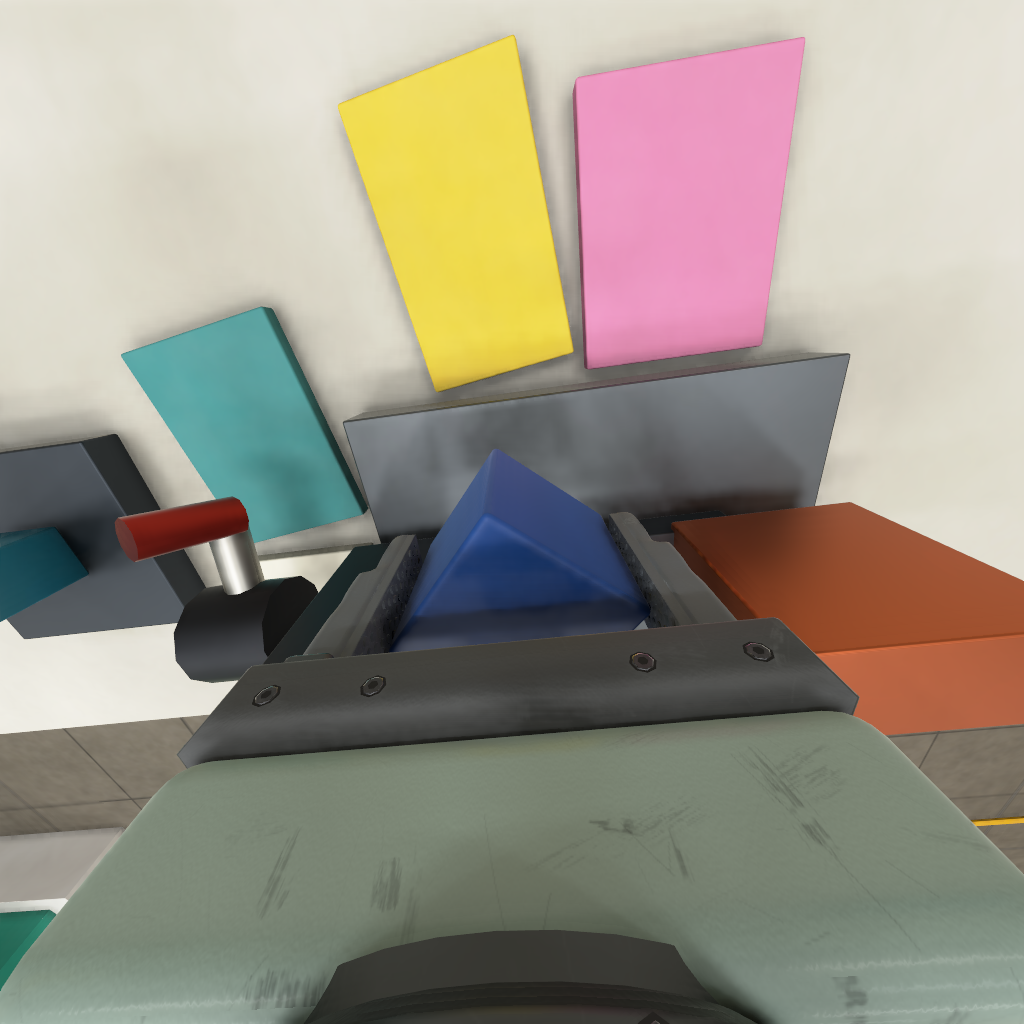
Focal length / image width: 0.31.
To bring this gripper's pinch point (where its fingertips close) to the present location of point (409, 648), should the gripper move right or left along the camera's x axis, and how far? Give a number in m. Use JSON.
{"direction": "left", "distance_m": 0.033}

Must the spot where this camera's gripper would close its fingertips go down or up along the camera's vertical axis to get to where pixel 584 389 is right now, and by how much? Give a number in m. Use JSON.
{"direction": "up", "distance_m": 0.101}

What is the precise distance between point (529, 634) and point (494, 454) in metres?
0.072

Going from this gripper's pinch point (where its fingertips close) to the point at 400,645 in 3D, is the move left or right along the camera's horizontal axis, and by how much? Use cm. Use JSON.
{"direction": "left", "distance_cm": 3.6}

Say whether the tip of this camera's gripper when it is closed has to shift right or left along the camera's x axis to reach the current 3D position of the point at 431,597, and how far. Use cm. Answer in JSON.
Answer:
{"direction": "left", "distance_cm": 2.4}

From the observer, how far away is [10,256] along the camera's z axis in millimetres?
256

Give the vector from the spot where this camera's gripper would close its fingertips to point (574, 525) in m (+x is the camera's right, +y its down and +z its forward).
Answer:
(0.022, -0.009, -0.032)

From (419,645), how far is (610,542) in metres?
0.079

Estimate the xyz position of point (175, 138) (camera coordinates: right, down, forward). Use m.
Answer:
(-0.214, -0.238, 0.231)

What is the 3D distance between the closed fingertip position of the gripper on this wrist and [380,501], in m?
0.168

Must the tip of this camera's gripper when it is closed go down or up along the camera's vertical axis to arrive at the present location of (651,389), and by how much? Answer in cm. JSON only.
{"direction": "up", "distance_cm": 10.1}

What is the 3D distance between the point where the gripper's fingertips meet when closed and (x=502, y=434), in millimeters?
128

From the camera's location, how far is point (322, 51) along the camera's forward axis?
0.705 feet

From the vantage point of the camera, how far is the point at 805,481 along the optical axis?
28.5 centimetres

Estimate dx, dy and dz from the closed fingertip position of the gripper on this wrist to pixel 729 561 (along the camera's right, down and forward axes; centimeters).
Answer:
(13.0, 1.6, 5.4)

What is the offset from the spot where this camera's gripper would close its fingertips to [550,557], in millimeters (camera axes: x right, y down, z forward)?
(10, -2, -63)

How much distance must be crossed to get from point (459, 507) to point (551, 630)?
0.066 meters

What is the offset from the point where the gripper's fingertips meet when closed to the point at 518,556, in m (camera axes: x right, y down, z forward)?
(0.001, -0.002, -0.064)

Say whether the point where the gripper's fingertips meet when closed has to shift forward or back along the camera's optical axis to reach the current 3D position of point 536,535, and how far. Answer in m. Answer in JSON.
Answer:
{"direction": "back", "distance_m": 0.061}

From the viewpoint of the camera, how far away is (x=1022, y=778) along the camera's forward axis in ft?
6.305
